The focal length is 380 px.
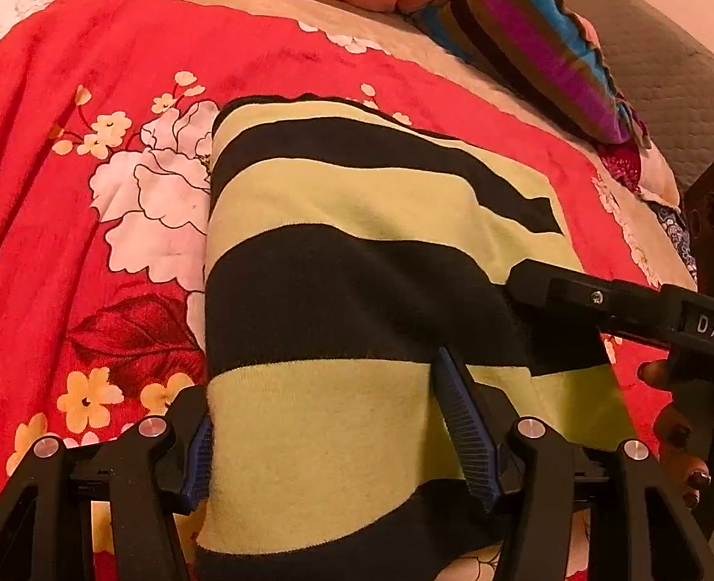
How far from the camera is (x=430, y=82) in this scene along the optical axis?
42.3 centimetres

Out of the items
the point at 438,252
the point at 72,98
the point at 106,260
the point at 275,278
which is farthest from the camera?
the point at 72,98

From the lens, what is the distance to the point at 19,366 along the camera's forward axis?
107 millimetres

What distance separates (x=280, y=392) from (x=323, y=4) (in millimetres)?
679

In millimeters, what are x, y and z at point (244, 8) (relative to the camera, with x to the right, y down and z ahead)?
(-149, -377, 394)

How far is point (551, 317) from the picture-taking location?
0.147 m

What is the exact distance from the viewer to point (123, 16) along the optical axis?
0.236 metres

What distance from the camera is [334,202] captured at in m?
0.120

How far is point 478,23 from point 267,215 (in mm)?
725

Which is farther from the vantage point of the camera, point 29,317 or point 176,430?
point 29,317

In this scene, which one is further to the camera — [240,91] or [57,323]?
[240,91]

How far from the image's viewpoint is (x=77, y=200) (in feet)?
0.525

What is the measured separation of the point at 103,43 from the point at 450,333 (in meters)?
0.333

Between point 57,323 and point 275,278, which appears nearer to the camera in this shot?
point 275,278

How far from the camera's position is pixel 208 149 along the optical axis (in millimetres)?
221

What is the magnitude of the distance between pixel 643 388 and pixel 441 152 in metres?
0.320

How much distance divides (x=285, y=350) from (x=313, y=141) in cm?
9.2

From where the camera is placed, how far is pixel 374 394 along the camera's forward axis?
0.096 m

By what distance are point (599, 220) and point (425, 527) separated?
0.517 meters

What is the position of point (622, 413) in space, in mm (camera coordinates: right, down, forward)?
(118, 57, 133)

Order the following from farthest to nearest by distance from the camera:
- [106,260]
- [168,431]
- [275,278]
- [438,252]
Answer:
1. [106,260]
2. [438,252]
3. [275,278]
4. [168,431]

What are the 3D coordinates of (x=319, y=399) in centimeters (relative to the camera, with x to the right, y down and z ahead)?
(-0.9, 2.6, 8.9)

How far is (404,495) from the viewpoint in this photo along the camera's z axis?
0.301 ft
